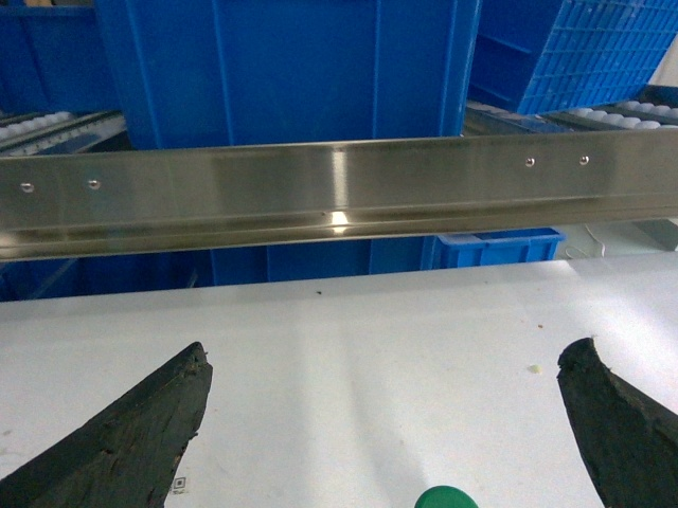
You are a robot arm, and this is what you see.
Question: Would you say the surface at [493, 466] is behind the surface at [586, 293], depth-wise, from the camera's view? Return a boolean.
Answer: false

Question: Depth estimate for the surface at [659, 122], please. (in m)
Answer: 0.723 m

Question: distance the surface at [586, 293] and the surface at [179, 241]
(in m)
Answer: 0.446 m

Question: Taking 0.6 m as the threshold, is the surface at [482, 431] beyond it from the camera? Return a boolean.
Answer: false

Question: How far away does the surface at [51, 120] sit from the point where this was shot? (in m)
Answer: 0.756 m

Question: For this image, determine the depth of the surface at [179, 241]. (in m)
Answer: 0.409 m

Question: what is distance of the surface at [614, 298] to the camera
(in m)
Answer: 0.479 m

